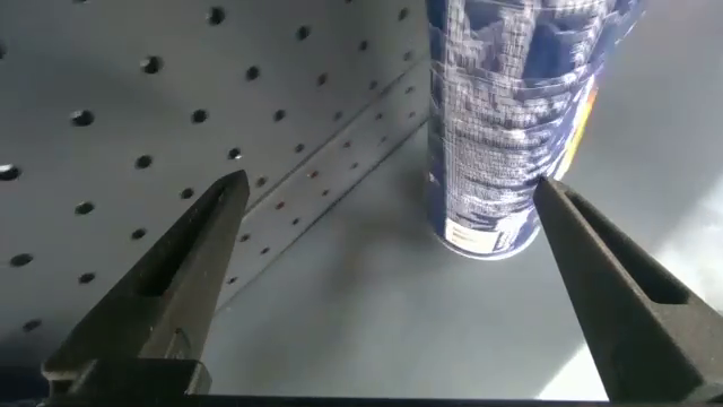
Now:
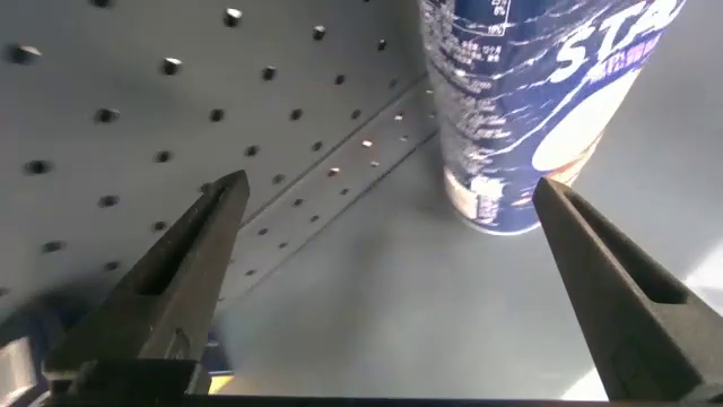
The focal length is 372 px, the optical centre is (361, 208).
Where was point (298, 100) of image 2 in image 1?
[282, 100]
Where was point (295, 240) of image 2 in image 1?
[276, 244]
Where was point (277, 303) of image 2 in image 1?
[260, 310]
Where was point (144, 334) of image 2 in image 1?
on the gripper
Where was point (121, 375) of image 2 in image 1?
on the gripper
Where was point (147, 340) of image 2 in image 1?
on the gripper
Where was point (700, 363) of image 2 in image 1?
on the gripper
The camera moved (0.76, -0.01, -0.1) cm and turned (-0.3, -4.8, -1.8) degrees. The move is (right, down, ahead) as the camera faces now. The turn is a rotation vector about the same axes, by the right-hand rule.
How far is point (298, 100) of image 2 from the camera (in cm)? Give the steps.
Match in image 1: (282, 100)
Lens distortion: small
Without the rotation = (282, 100) rotated by (0.3, 4.8, 1.8) degrees = (317, 97)
Parallax in x = 317 - 298 = 19 px
Pixels from centre = 317 - 361 = -44 px
Depth = (focal length * move right - pixels from centre * move ahead) / parallax = (372 * 0.76 - (-44) * (-0.1)) / 19 = (282.72 - 4.4) / 19 = 278.32 / 19 = 14.6 cm
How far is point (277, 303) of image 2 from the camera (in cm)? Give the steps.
Match in image 1: (260, 310)
Lens distortion: small
Without the rotation = (260, 310) rotated by (0.3, 4.8, 1.8) degrees = (290, 303)
Parallax in x = 290 - 277 = 13 px
Pixels from centre = 290 - 361 = -71 px
Depth = (focal length * move right - pixels from centre * move ahead) / parallax = (372 * 0.76 - (-71) * (-0.1)) / 13 = (282.72 - 7.1) / 13 = 275.62 / 13 = 21.2 cm
